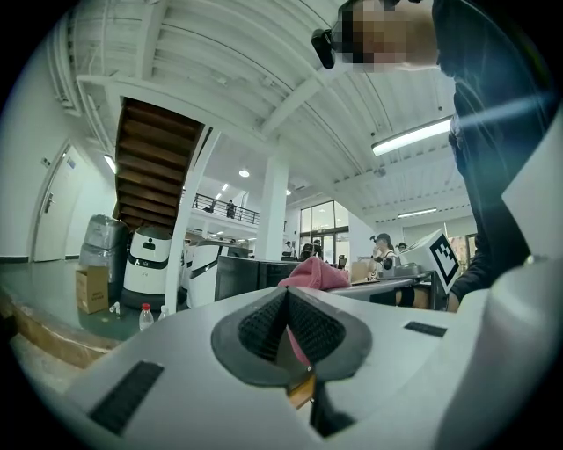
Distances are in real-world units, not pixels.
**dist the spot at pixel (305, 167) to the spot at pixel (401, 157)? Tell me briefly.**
Approximately 5.7 feet.

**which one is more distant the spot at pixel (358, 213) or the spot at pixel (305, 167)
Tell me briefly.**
the spot at pixel (358, 213)

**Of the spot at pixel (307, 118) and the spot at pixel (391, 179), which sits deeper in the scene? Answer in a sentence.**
The spot at pixel (391, 179) is the more distant one.

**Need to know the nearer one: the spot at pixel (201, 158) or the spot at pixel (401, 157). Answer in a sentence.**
That's the spot at pixel (201, 158).

